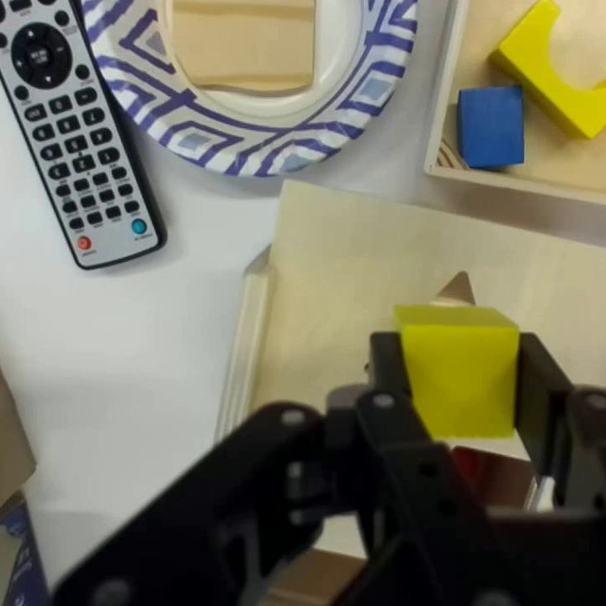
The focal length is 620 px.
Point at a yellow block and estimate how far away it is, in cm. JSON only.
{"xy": [459, 339], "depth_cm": 15.1}
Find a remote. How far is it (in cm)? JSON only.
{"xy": [67, 114], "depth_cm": 29.9}
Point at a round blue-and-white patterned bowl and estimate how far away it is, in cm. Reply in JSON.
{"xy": [247, 144], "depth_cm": 29.1}
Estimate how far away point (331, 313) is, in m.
0.20
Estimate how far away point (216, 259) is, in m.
0.33
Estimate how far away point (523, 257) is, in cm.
19.7
